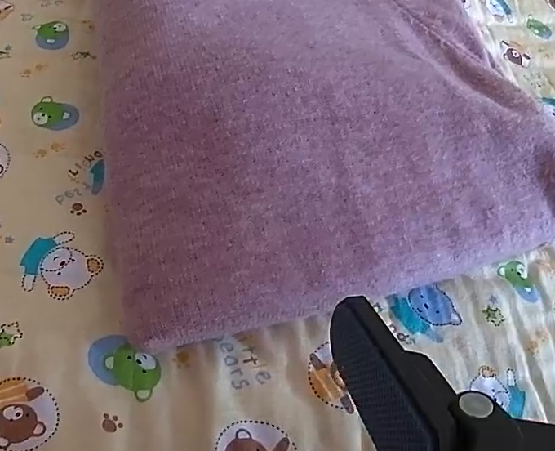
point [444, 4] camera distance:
28.2 cm
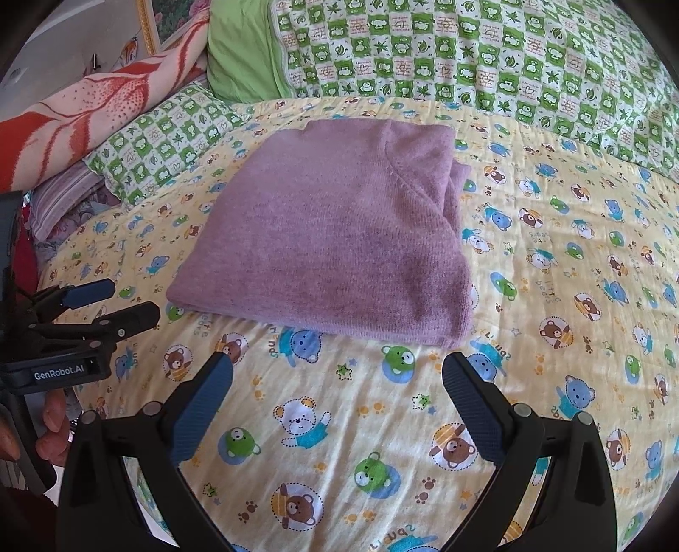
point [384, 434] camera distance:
13.0 cm
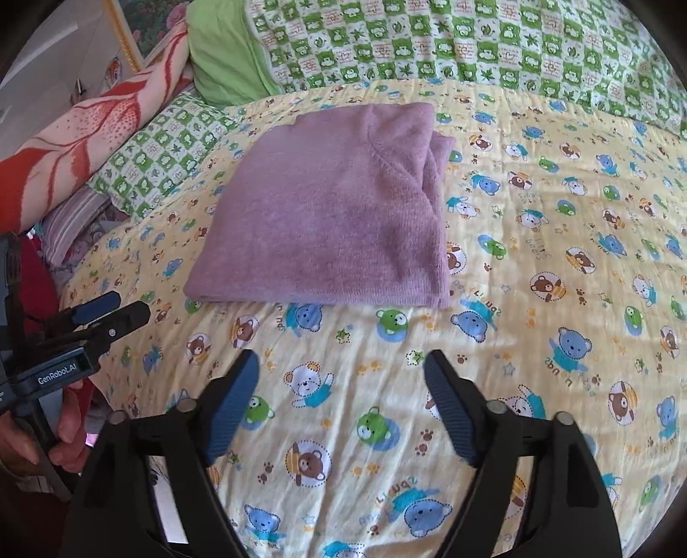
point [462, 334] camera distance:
16.7 cm
